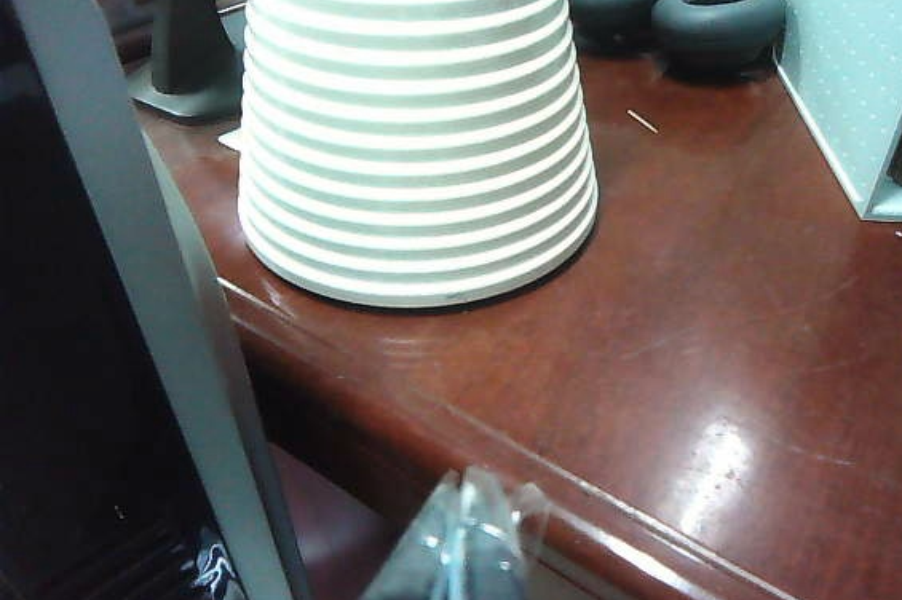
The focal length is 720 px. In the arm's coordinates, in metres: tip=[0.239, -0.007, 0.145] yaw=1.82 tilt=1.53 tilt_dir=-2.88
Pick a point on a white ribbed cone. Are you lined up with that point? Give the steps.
White ribbed cone: at (417, 82)
Where the gripper would land, going straight down: below the picture
Offset right in the picture ~ -0.036 m
Offset up in the picture ~ 0.206 m
Picture right, in the arm's axes = (cos(yaw), sin(yaw)) = (cos(1.82), sin(1.82)) = (-0.247, 0.969)
Picture up, in the arm's axes = (-sin(yaw), cos(yaw)) = (-0.969, -0.247)
Move = offset right * picture right + offset up * picture up = -0.036 * (-0.247, 0.969) + 0.206 * (-0.969, -0.247) = (-0.191, -0.086) m
Target = tip + move = (0.239, -0.007) + (-0.191, -0.086) = (0.048, -0.093) m
Length of the move = sqrt((-0.191)**2 + (-0.086)**2) = 0.209 m
Lined up (within 0.02 m)? 0.209 >= 0.02, so no
